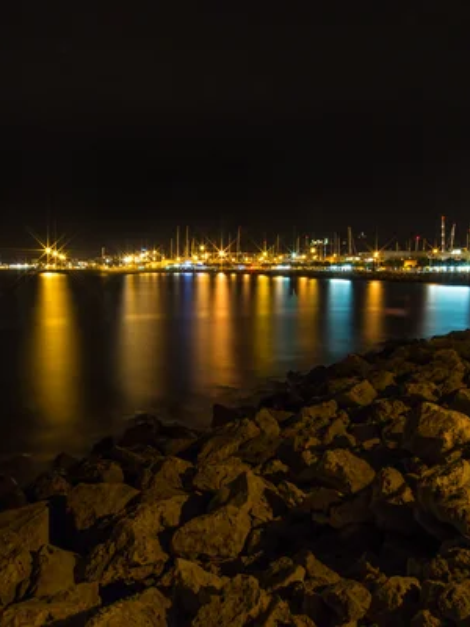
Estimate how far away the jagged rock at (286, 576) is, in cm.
390.0
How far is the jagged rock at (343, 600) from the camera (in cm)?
347.9
